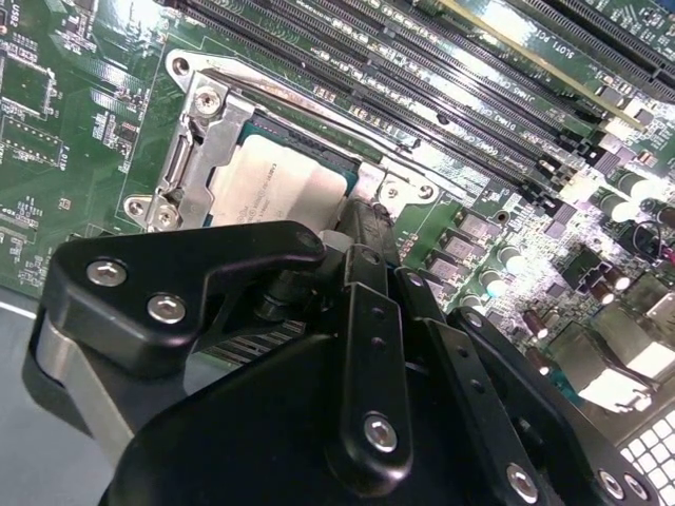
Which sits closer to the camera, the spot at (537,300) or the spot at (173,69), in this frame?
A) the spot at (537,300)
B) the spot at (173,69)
B
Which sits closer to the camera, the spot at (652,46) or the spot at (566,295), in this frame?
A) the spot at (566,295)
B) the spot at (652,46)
B
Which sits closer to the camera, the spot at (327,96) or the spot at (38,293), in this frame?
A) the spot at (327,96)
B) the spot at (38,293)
A
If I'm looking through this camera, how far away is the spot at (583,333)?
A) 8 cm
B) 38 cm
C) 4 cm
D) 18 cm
D
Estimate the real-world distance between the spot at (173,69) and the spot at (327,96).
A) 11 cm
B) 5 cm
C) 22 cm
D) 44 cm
B
